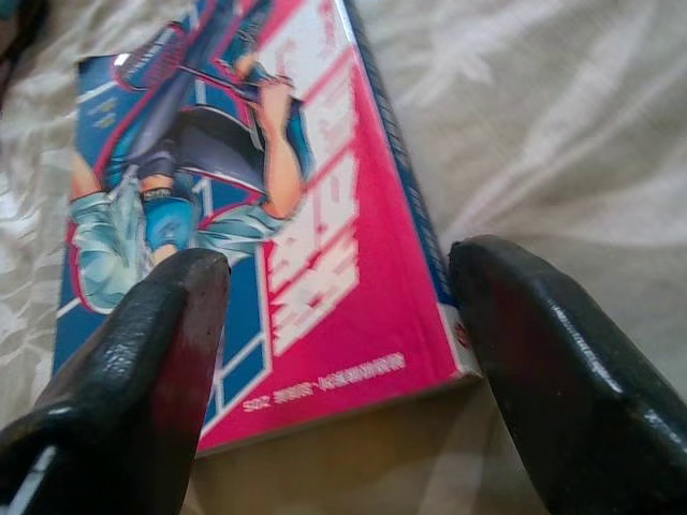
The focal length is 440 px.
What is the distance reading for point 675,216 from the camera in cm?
8.4

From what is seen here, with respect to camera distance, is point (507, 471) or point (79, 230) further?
point (79, 230)

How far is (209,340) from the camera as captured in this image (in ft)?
0.290

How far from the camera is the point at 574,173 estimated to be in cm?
9.6

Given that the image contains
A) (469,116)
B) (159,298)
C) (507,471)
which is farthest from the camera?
(469,116)

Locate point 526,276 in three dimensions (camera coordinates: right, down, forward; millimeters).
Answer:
(32, 4, 74)

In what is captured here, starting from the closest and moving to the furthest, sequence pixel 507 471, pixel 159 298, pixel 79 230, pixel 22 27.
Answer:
pixel 159 298, pixel 507 471, pixel 79 230, pixel 22 27

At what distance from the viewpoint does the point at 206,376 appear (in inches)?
3.50

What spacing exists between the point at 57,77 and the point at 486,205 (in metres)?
0.283

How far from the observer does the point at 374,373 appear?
3.70 inches

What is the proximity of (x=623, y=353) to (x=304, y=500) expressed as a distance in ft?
0.273

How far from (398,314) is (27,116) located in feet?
0.950

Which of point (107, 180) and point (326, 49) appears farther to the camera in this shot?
point (107, 180)

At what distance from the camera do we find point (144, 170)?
0.166 metres

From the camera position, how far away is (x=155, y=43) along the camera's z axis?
20.1 cm

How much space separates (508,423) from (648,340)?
3.1cm

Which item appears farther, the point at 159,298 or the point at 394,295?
the point at 394,295

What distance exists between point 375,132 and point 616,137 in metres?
0.057

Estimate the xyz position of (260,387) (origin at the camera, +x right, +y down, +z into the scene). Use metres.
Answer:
(-0.021, 0.034, 0.109)

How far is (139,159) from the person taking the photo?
0.171 metres

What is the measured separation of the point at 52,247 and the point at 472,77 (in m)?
0.190

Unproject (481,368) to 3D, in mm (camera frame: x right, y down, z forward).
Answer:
(29, 25, 90)

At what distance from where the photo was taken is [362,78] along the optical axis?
0.125 meters
